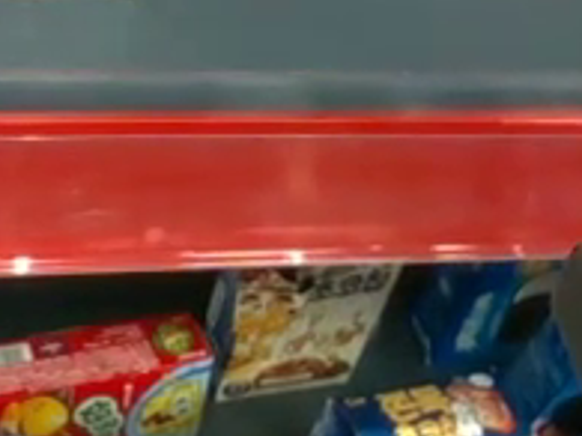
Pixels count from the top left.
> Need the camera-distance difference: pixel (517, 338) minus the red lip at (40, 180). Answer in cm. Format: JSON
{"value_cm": 49.7}
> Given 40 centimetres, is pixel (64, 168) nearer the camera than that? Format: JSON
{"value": true}
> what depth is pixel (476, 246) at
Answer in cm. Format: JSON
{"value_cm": 28.7}
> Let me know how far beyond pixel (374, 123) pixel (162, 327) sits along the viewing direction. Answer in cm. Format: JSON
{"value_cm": 33.9}
